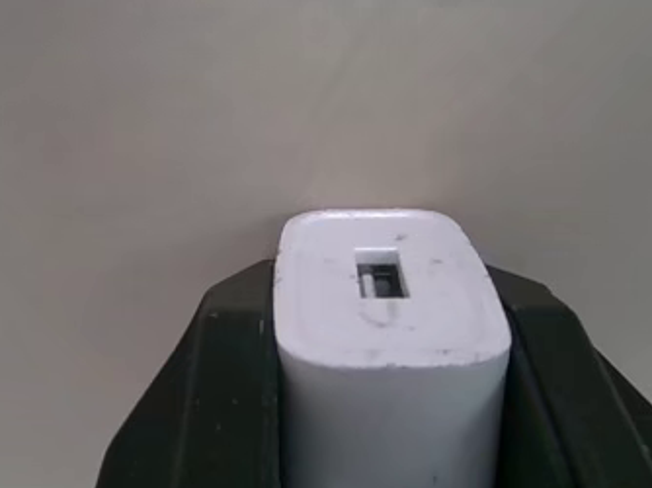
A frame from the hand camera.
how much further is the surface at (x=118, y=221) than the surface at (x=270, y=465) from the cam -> 3.5 centimeters.
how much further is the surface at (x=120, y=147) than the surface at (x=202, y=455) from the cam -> 3.0 centimeters.
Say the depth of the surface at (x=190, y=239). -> 10.0 centimeters.
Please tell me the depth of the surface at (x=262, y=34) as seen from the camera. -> 8.8 centimeters.
